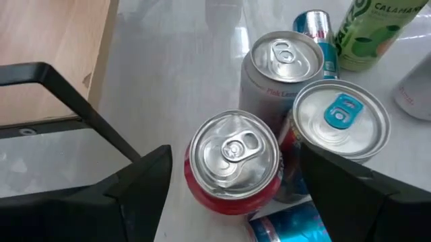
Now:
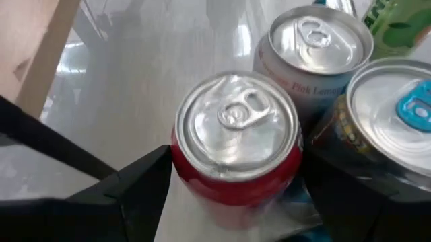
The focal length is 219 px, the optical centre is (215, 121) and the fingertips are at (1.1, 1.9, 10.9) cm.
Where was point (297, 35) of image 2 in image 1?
[272, 54]
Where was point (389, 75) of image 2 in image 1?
[324, 90]
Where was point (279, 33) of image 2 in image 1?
[258, 52]
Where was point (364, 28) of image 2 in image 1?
[319, 48]
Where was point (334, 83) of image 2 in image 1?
[296, 88]
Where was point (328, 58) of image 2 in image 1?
[293, 70]
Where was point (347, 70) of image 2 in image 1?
[305, 79]
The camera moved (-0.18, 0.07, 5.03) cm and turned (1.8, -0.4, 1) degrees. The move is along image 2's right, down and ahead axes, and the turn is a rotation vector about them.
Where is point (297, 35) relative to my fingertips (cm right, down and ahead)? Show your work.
Match in image 1: (272, 54)
Lens distortion: small
Without the rotation = (272, 54) rotated by (-1.8, 0.4, -1) degrees = (272, 60)
Shift in x = 272 - 297 = -25 px
Pixels from centre = 272 - 215 = 57 px
Depth = (focal length × move right - pixels from centre × move ahead) / shift = (219 × (-0.18) - 57 × 5.03) / (-25) = (-39.42 - 286.71) / (-25) = -326.13 / (-25) = 13.0 cm
Right of the camera = (x - centre x) × depth / focal length = (297 - 215) × 13.0 / 219 = 4.9 cm
Down from the camera = (y - centre y) × depth / focal length = (35 - 121) × 13.0 / 219 = -5.1 cm
From the fingertips = (right, down, depth) - fingertips = (4.9, -5.1, 13.0) - (1.1, 1.9, 10.9) = (3.8, -7.0, 2.1) cm
Would the fingertips close on that exact spot? no
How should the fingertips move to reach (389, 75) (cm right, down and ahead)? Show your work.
Match in image 1: (324, 90)
Lens distortion: small
Without the rotation = (324, 90) rotated by (-1.8, 0.4, -1) degrees = (325, 95)
Shift in x = 325 - 389 = -64 px
Pixels from centre = 325 - 215 = 110 px
Depth = (focal length × move right - pixels from centre × move ahead) / shift = (219 × (-0.18) - 110 × 5.03) / (-64) = (-39.42 - 553.3) / (-64) = -592.72 / (-64) = 9.3 cm
Right of the camera ≈ 7.5 cm
Down from the camera ≈ -2.0 cm
From the fingertips = (right, down, depth) - fingertips = (7.5, -2.0, 9.3) - (1.1, 1.9, 10.9) = (6.4, -3.9, -1.6) cm
Would the fingertips close on that exact spot? no
